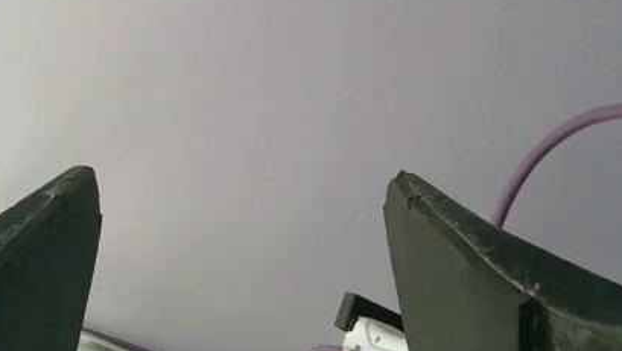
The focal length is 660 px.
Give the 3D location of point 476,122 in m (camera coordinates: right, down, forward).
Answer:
(0.185, -0.061, 0.758)

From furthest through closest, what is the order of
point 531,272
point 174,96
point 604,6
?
point 174,96, point 604,6, point 531,272

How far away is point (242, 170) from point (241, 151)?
0.02 meters

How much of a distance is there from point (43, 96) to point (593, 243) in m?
0.68

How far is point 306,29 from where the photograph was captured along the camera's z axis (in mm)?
755

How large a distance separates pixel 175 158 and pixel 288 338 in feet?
0.85

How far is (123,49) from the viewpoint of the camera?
2.575 ft

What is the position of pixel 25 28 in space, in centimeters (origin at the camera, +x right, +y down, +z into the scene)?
(-36.4, -18.7, 79.6)

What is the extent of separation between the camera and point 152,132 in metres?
0.80

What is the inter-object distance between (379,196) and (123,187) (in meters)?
0.32

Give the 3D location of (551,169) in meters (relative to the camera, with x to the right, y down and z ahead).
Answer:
(0.267, -0.009, 0.762)

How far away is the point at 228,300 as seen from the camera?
2.726ft

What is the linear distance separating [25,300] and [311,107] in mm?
683

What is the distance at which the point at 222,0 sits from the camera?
0.76 m

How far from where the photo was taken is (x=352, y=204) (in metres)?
0.79

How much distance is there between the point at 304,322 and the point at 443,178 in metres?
0.24

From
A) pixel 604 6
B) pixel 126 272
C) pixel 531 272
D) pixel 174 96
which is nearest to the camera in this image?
pixel 531 272

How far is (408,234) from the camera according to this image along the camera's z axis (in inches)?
5.22

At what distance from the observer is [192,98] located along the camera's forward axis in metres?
0.79

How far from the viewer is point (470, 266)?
0.10 meters

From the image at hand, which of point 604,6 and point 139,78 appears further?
point 139,78

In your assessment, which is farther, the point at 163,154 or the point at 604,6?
the point at 163,154

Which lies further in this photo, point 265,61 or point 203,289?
point 203,289
